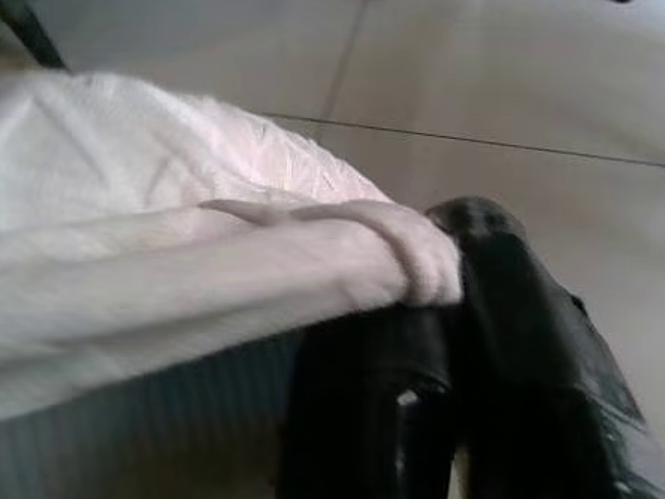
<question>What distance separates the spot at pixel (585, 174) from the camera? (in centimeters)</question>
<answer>about 83.9 cm</answer>
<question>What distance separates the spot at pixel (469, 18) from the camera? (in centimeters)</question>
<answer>about 101.1 cm</answer>
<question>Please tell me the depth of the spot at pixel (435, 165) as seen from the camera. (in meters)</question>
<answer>about 0.870 m</answer>
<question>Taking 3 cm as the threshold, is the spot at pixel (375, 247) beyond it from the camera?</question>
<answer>yes</answer>
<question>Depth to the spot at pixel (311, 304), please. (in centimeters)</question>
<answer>about 6.0 cm</answer>
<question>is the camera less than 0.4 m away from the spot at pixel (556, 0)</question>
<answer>no</answer>
